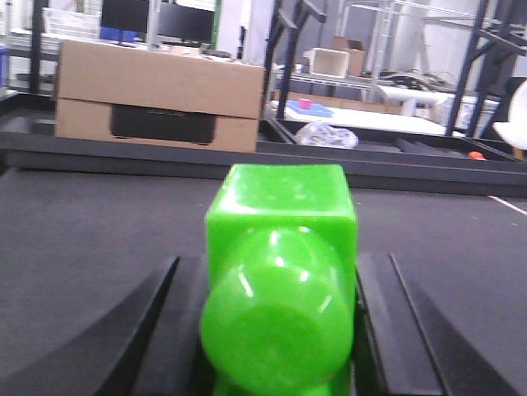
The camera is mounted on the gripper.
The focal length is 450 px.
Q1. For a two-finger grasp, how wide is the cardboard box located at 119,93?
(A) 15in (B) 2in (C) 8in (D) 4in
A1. (C) 8in

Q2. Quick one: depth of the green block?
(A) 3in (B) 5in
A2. (A) 3in

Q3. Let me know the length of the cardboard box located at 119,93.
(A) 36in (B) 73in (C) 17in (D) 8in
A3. (C) 17in

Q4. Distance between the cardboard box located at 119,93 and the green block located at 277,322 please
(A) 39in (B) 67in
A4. (A) 39in

